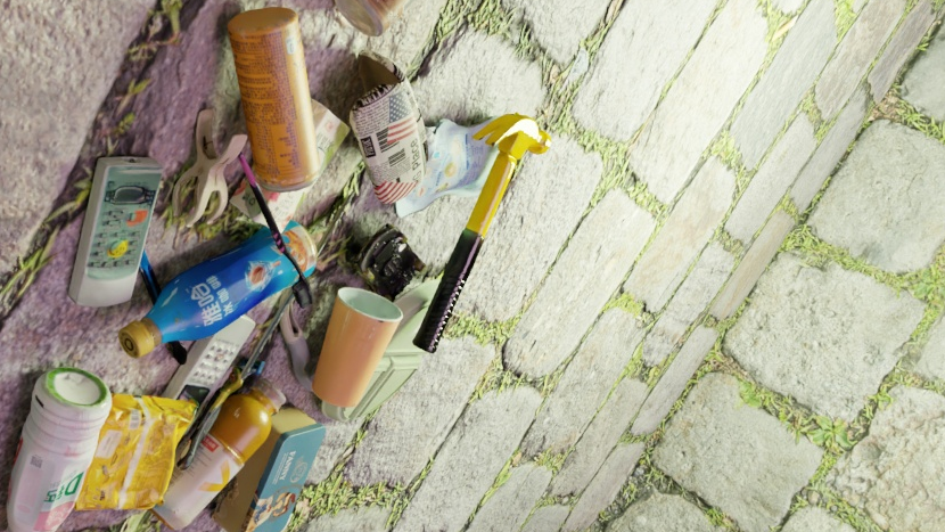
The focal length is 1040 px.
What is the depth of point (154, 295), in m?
0.968
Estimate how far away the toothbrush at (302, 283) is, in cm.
95.6
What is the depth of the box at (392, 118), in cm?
103.1
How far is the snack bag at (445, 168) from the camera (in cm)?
121.0
